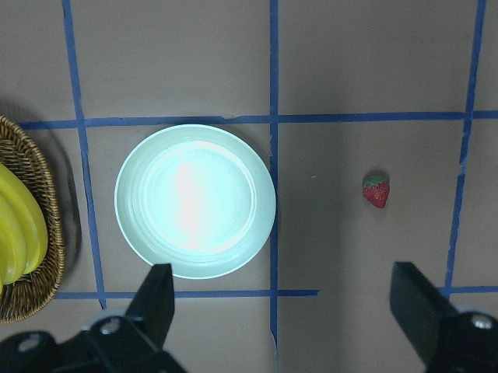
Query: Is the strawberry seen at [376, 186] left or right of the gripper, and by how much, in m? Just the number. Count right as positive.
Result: 0.13
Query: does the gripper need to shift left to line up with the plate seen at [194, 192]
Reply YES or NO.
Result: YES
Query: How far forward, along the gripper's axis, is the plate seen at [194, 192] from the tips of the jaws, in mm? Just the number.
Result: 302
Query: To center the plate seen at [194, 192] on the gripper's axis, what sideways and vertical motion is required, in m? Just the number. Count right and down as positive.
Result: -0.10, 0.03
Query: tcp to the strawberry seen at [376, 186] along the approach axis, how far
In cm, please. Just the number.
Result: 28
